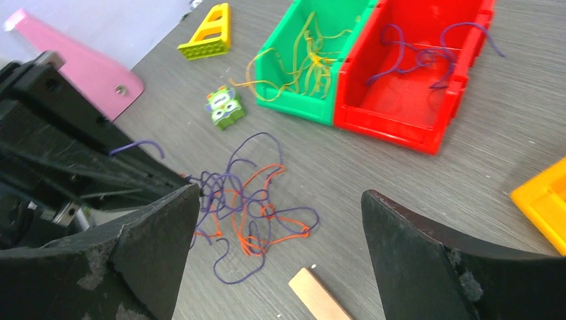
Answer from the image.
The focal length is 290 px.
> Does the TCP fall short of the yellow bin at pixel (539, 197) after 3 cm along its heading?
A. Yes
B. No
A
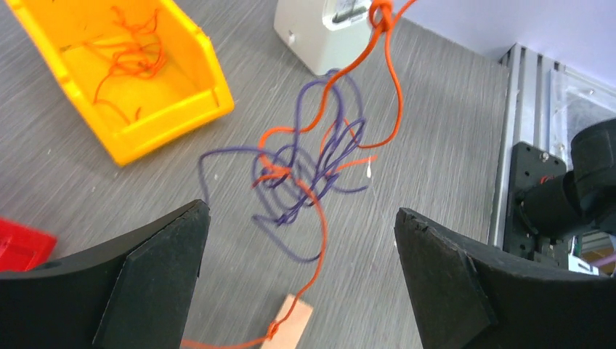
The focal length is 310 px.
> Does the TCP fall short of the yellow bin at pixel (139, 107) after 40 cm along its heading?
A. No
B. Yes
A
